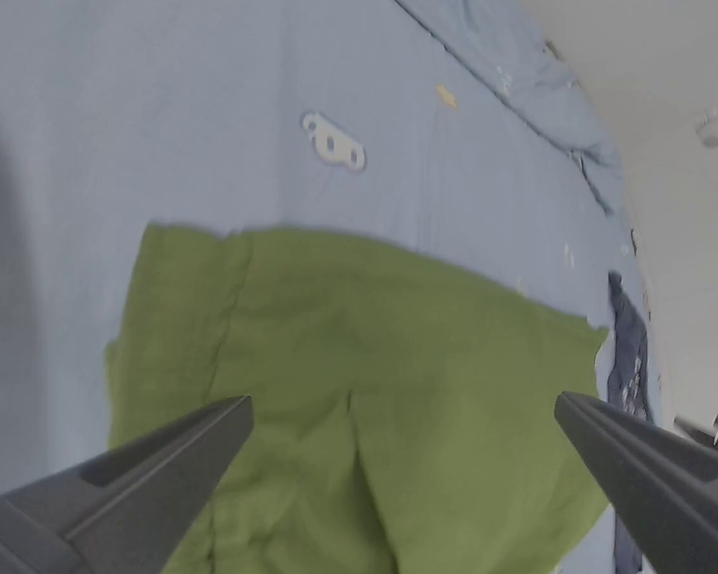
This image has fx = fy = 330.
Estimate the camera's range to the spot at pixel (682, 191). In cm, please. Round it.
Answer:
About 77 centimetres from the camera.
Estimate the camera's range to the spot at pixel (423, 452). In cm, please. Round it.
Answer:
About 17 centimetres from the camera.
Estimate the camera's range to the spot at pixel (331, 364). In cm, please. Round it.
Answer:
About 16 centimetres from the camera.
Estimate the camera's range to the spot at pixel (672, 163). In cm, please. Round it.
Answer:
About 80 centimetres from the camera.
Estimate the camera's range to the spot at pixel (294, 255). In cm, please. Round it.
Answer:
About 17 centimetres from the camera.
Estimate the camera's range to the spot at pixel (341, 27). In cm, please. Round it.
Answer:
About 23 centimetres from the camera.
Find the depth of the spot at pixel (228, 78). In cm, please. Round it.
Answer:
Around 16 centimetres.
